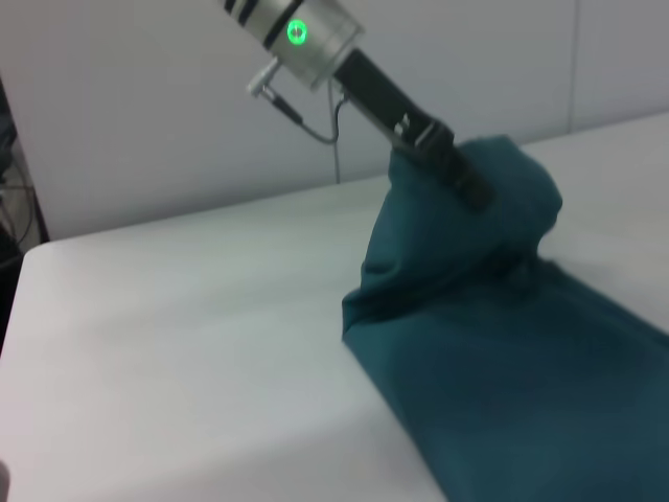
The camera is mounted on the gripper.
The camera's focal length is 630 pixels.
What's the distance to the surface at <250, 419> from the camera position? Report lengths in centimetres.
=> 43.9cm
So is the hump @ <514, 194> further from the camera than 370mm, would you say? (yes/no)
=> yes
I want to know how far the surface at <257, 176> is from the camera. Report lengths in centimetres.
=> 86.5cm
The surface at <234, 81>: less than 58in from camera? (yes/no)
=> yes
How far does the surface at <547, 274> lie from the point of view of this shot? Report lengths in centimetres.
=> 56.2cm
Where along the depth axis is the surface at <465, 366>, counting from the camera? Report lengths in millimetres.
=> 460mm
